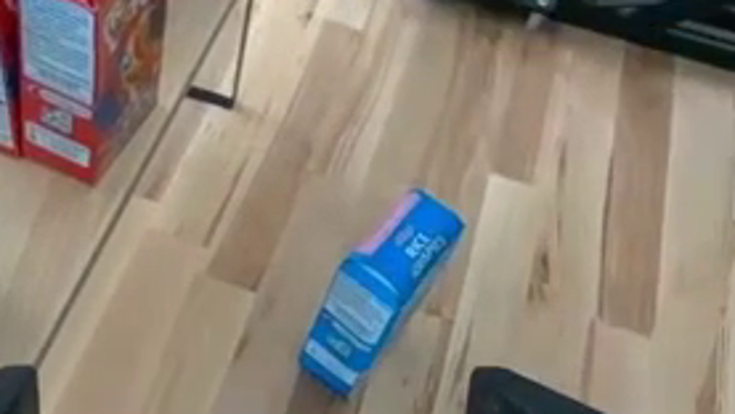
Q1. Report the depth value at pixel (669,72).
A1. The camera is 82.4 centimetres from pixel (669,72).

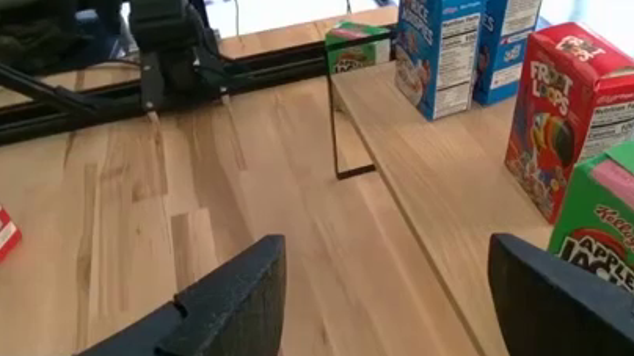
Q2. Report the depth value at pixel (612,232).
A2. The camera is 23.2 centimetres from pixel (612,232).

